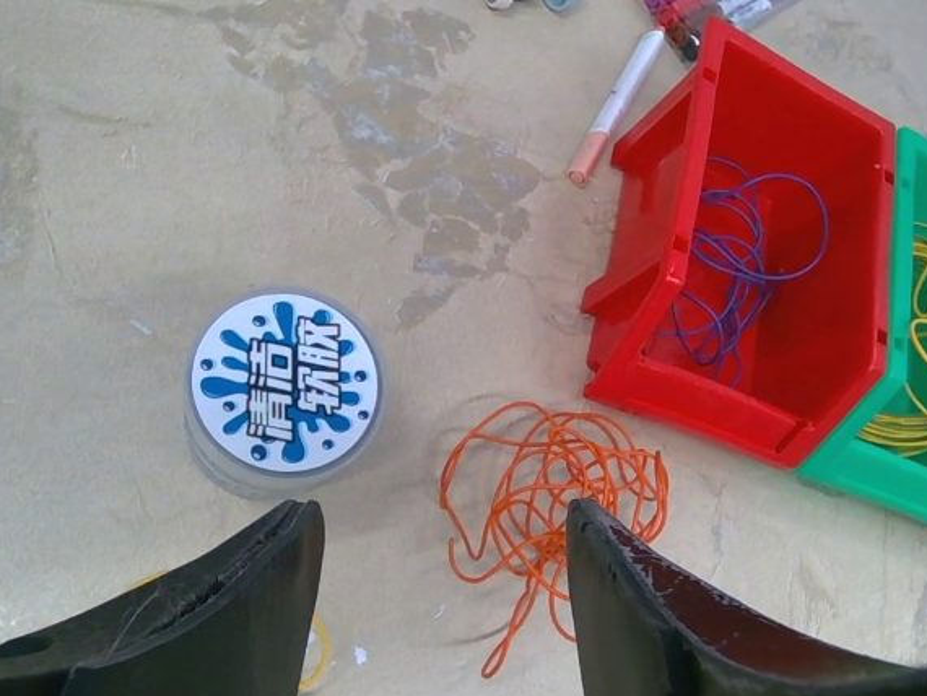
Prompt: From the wrist camera's view, which side of the round printed lid faces toward the gripper: left or right?
Response: right

Prompt: Reading the camera's view from left to right, is the gripper reached after the round printed lid?
Response: yes

